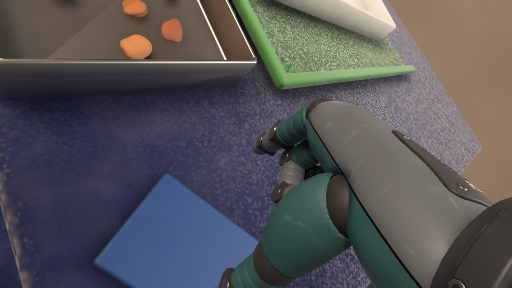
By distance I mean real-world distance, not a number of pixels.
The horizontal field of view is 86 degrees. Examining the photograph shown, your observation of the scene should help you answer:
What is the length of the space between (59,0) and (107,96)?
0.361ft

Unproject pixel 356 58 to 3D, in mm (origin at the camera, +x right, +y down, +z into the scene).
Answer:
(207, -176, 567)

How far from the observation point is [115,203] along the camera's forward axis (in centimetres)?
22.8

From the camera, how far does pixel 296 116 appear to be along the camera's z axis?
6.06 inches

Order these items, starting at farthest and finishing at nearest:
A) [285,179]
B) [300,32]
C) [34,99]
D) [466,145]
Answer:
[466,145] > [300,32] > [34,99] > [285,179]

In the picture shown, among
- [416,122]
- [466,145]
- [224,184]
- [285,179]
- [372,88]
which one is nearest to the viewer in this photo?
[285,179]

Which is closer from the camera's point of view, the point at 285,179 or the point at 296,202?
the point at 296,202

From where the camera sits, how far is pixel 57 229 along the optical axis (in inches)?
7.87

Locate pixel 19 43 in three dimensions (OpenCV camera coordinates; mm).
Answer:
(-201, -86, 234)

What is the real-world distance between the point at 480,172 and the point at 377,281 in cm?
212.3

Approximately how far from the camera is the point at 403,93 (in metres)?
0.679

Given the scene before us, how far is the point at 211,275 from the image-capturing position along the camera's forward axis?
236 millimetres

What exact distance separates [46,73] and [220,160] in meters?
0.168

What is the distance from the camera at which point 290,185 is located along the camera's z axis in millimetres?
170

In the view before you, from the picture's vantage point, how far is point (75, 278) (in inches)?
7.64

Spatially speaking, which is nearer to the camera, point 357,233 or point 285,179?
point 357,233

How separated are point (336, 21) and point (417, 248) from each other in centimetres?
56.8

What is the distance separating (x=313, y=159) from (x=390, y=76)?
61.4 centimetres

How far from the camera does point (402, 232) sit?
0.071m

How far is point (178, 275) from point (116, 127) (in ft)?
0.466

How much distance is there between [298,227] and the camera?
0.326ft

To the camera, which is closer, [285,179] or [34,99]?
[285,179]

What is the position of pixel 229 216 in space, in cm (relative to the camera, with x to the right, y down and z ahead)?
(-2.7, 7.4, 28.0)
